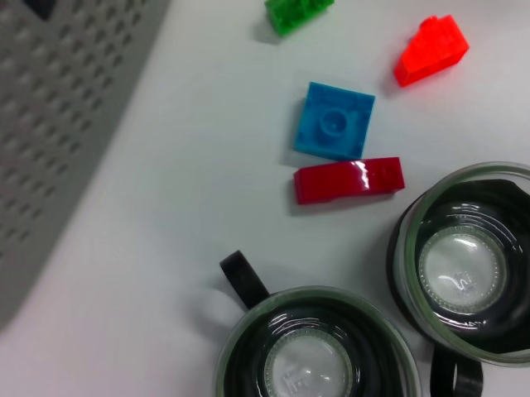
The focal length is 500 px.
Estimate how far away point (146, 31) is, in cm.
23.2
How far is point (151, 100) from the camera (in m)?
0.255
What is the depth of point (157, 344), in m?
0.234
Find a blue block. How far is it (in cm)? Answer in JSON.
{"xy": [334, 121], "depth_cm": 24.0}
